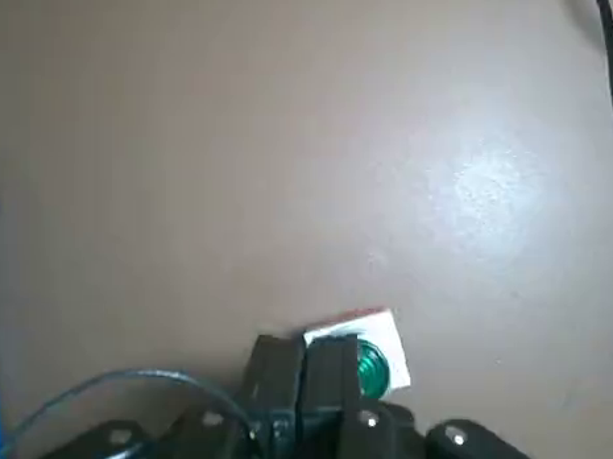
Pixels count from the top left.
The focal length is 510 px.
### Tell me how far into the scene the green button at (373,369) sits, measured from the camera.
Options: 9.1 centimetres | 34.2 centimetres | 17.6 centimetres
17.6 centimetres

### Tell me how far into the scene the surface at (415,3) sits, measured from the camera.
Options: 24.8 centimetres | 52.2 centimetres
24.8 centimetres

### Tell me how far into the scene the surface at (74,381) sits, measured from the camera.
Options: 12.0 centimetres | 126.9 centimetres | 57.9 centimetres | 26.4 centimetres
26.4 centimetres

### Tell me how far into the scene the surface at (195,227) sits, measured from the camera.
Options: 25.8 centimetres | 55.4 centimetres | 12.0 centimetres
25.8 centimetres

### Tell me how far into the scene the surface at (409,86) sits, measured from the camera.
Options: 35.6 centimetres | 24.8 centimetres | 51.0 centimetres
24.8 centimetres

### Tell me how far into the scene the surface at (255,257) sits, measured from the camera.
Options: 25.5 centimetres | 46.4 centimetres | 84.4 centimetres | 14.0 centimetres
25.5 centimetres

